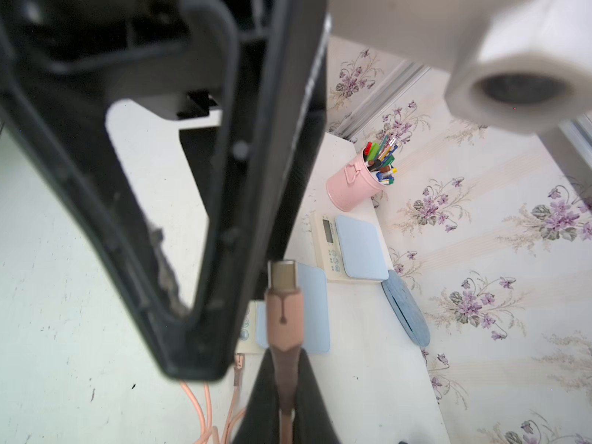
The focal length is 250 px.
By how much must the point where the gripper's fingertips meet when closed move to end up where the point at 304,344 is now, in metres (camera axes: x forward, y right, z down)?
(0.262, 0.016, 0.113)

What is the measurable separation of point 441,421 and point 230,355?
2.141ft

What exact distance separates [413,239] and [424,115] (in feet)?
0.953

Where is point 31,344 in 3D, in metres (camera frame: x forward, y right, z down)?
(0.221, -0.250, 0.108)

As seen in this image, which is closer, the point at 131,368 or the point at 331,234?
the point at 131,368

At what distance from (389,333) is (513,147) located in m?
0.418

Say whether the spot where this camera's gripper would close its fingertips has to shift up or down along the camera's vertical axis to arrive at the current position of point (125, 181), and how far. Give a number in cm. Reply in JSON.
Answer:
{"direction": "up", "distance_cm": 5.8}

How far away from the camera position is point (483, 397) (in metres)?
0.504

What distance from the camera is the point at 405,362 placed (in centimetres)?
51.9

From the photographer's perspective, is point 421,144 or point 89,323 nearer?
point 89,323

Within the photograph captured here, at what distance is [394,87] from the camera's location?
0.679 m

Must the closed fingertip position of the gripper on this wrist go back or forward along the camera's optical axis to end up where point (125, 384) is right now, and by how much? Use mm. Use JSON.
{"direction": "forward", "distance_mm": 155}

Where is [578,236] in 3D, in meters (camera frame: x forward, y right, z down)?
(0.436, 0.464, 0.022)

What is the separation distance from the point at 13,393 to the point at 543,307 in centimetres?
72.2

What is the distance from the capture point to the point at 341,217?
53.3 cm

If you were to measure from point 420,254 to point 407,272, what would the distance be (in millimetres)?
52

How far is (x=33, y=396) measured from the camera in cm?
21.0

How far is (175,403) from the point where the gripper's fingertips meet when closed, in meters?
0.256

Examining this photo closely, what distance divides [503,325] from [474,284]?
0.079 meters

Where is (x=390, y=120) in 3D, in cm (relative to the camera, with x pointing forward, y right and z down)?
(70.8, 26.0, -26.5)

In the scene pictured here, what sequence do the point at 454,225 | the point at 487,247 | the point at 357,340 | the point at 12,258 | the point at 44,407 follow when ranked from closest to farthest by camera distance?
1. the point at 44,407
2. the point at 12,258
3. the point at 357,340
4. the point at 487,247
5. the point at 454,225

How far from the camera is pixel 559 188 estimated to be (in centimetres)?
45.6

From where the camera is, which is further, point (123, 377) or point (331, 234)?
point (331, 234)

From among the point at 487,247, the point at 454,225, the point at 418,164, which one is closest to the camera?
the point at 487,247

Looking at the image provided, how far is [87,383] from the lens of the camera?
0.233m

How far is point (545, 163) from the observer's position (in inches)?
18.58

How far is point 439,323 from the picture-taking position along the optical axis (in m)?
0.572
